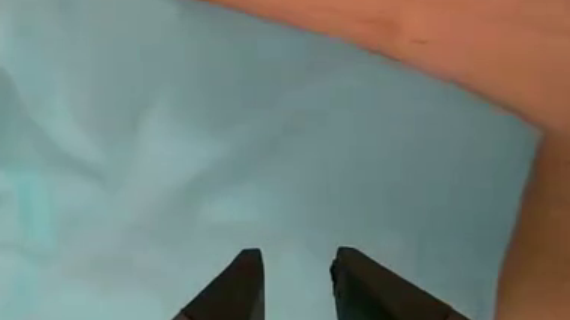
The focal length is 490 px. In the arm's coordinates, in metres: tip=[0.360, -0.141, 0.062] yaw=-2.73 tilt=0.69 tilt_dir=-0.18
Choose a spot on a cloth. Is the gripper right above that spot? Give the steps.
Cloth: at (154, 143)
Where the gripper would land: (404, 245)
Error right in the picture ≈ -0.114 m
Error up in the picture ≈ 0.041 m
Picture right, in the arm's axes = (cos(yaw), sin(yaw)) = (cos(-2.73), sin(-2.73)) = (-0.916, -0.400)
Picture up, in the arm's axes = (-sin(yaw), cos(yaw)) = (0.400, -0.916)
Move = error right * picture right + error up * picture up = -0.114 * (-0.916, -0.400) + 0.041 * (0.400, -0.916) = (0.121, 0.008) m
Target = tip + move = (0.360, -0.141) + (0.121, 0.008) = (0.481, -0.133) m
Distance to move = sqrt(0.121^2 + 0.008^2) = 0.121 m
Lined up (within 0.02 m)? 0.121 >= 0.02, so no
